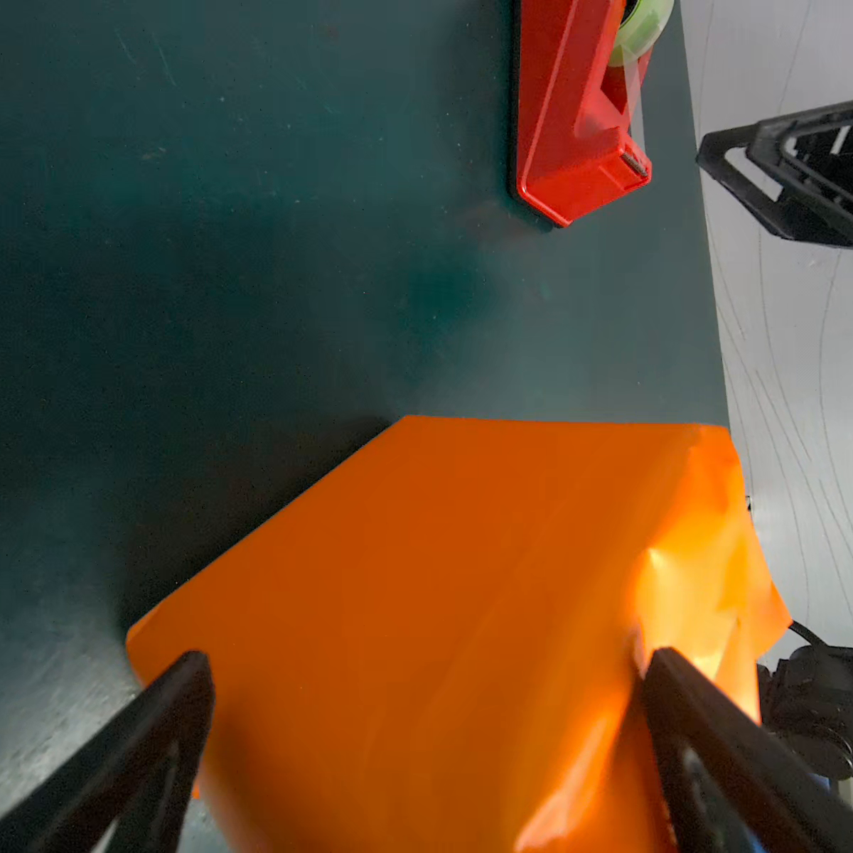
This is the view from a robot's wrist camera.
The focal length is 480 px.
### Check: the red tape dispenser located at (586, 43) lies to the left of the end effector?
No.

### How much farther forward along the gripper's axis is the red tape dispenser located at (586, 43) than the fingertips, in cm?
26.3 cm.

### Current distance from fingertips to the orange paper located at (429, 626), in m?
0.011 m.

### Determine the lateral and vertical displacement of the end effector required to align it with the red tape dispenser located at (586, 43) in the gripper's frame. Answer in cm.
9.0 cm right; 14.2 cm up.

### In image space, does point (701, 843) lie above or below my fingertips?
Below.

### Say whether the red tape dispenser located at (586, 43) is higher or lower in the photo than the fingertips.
Higher.

